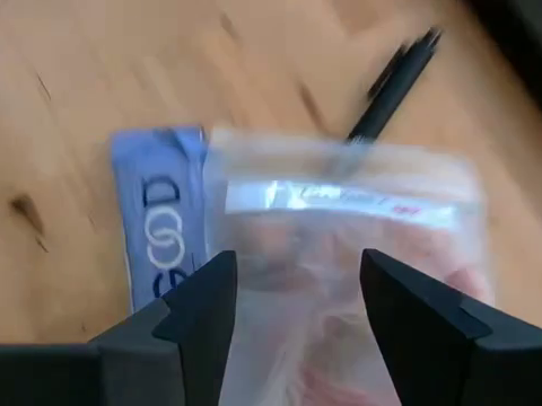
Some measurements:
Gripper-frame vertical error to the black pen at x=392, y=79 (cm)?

Up 5.1 centimetres.

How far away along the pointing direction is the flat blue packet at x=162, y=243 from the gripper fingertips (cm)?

1.9 centimetres.

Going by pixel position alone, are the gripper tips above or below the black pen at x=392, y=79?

Below.

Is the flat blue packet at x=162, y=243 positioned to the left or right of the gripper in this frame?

Left.

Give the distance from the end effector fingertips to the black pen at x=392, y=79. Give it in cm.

9.1 centimetres.

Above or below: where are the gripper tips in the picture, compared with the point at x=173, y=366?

Above.

